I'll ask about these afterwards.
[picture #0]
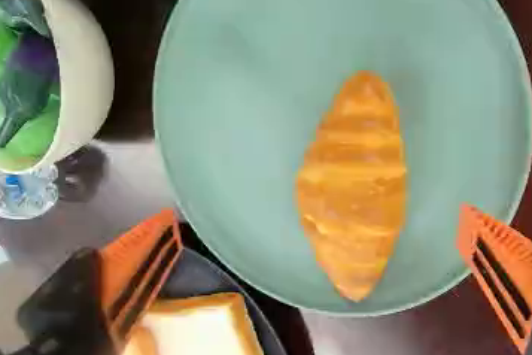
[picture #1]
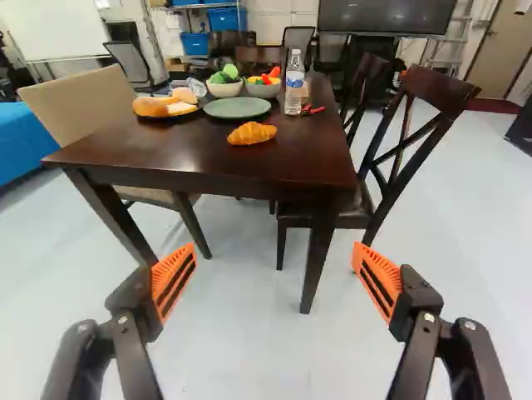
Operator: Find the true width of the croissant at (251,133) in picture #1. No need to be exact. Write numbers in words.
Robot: six centimetres
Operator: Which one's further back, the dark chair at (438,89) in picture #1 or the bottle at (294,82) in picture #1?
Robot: the bottle
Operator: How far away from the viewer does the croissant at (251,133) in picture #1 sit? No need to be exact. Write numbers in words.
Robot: fifty-two centimetres
